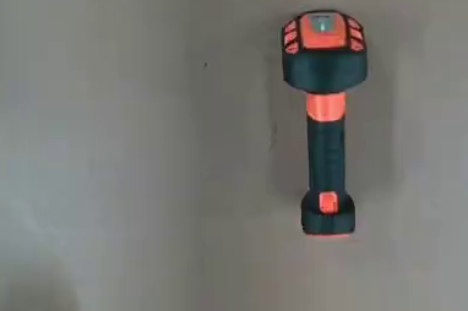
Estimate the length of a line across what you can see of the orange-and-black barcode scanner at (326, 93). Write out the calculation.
Physical size ~ 19.8 cm
Opposite edges: (322, 10), (333, 235)
Apparent size = sqrt((333 - 322)**2 + (235 - 10)**2) = 225 px
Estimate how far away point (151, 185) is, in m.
0.47
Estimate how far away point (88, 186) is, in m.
0.48
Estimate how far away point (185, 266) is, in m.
0.49
